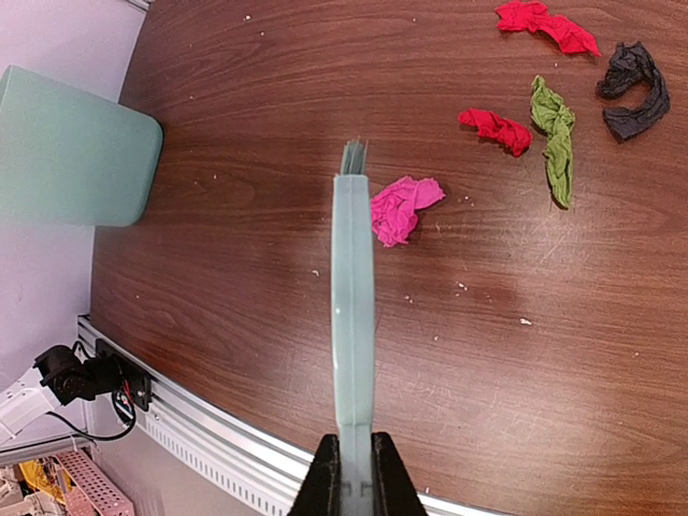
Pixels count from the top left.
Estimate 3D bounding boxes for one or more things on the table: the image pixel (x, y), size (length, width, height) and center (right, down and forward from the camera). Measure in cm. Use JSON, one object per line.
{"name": "green cloth", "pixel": [549, 111], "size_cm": [10.5, 3.4, 2.6], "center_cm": [16.4, -9.3, 24.3]}
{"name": "red cloth", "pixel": [515, 135], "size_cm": [6.0, 2.7, 2.3], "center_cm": [12.4, -10.5, 26.7]}

